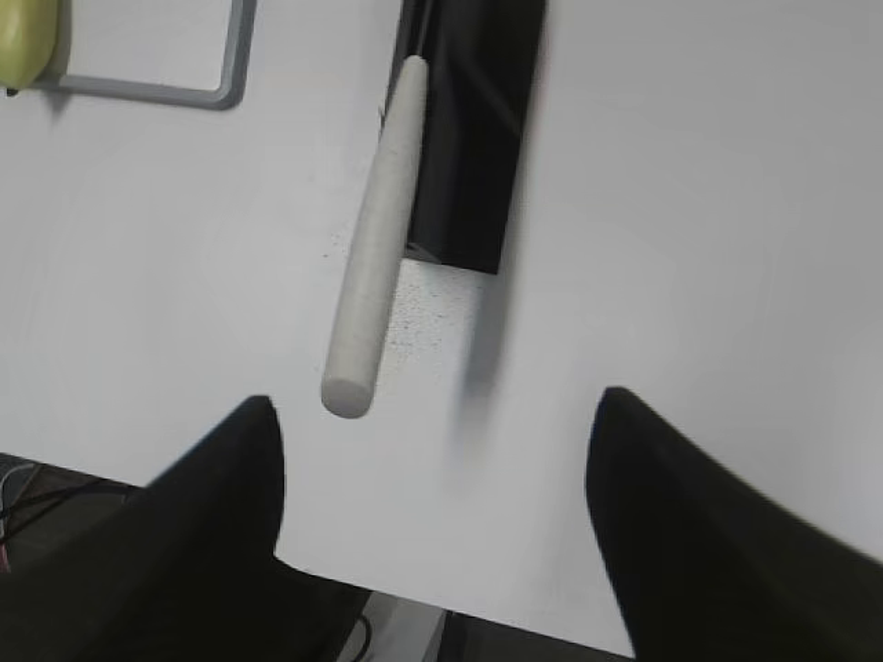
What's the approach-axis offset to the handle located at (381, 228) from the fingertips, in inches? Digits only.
4.9

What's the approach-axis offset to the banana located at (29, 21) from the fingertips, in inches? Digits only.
12.3

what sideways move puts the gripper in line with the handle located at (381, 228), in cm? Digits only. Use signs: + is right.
-1.7

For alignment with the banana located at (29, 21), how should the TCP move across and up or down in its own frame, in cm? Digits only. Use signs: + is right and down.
-21.8, -6.1

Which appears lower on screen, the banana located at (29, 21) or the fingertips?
the fingertips

